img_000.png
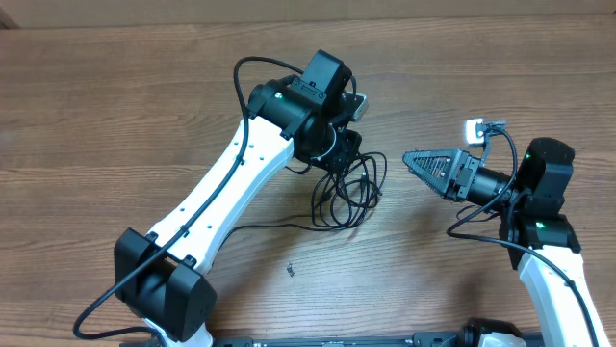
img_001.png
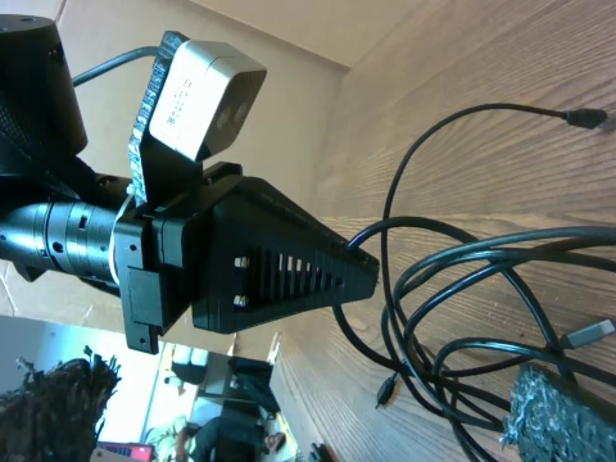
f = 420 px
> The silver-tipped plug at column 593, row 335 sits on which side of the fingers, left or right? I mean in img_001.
right
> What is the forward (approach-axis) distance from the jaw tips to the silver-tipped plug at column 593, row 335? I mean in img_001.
15.6 centimeters
